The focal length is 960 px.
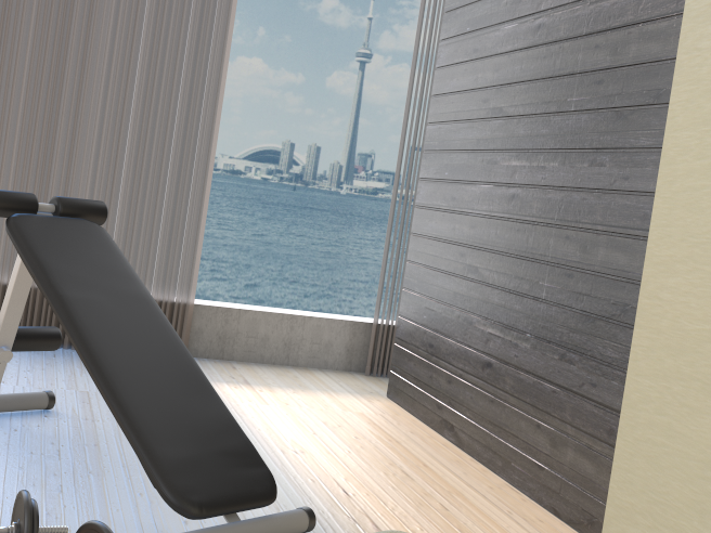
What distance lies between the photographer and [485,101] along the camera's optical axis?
12.5ft

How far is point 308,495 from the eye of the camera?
2.83m

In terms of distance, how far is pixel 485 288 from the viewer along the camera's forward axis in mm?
3617

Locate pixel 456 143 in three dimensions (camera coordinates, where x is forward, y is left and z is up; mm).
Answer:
(4015, -424, 516)

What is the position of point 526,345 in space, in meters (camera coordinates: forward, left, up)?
(3.28, -0.58, -0.27)

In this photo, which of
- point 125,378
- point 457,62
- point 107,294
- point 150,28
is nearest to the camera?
point 125,378

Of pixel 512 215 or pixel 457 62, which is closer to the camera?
pixel 512 215

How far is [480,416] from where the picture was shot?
353 centimetres

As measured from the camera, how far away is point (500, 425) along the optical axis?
339 cm

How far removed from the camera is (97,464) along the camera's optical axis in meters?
2.82

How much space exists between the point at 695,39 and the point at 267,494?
1625mm

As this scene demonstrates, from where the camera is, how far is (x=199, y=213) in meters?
4.54

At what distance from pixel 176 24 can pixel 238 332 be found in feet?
4.94

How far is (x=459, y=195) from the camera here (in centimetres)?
394

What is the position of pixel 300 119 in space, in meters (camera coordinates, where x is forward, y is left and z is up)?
(34.51, 1.98, 5.31)

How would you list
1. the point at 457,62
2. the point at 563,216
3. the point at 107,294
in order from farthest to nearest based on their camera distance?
the point at 457,62 > the point at 563,216 > the point at 107,294

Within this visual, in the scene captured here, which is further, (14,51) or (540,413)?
(14,51)

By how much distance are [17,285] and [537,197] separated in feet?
5.72

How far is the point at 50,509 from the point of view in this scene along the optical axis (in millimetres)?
2406

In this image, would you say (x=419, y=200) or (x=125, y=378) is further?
(x=419, y=200)

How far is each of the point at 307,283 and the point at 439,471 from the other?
31433mm

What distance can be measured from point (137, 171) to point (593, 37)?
2245mm

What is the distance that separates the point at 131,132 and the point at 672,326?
359 cm
